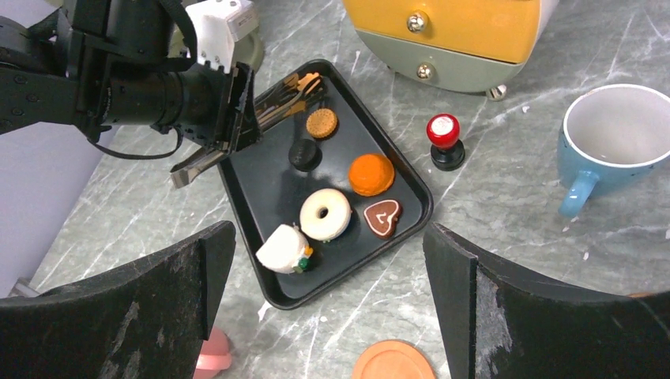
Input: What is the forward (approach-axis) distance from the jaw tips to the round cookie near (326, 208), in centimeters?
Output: Moving straight along its axis, the tool tip reaches the level of the round cookie near (326, 208) after 18.4 cm.
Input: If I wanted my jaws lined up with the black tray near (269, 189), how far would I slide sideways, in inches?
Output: Taken left-right from the claw, the black tray near (269, 189) is located 4.1 in left.
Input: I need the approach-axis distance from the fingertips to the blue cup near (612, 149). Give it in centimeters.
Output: The remaining forward travel before the fingers are even with the blue cup near (612, 149) is 16.9 cm.
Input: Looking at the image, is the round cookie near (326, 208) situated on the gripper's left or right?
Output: Relative to the end effector, the round cookie near (326, 208) falls on the left.
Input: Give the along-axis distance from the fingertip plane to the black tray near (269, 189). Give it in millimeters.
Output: The approach-axis offset between the TCP and the black tray near (269, 189) is 251 mm.
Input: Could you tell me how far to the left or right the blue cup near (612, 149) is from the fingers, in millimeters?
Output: I need to move sideways to line up with the blue cup near (612, 149), and the move is 279 mm right.
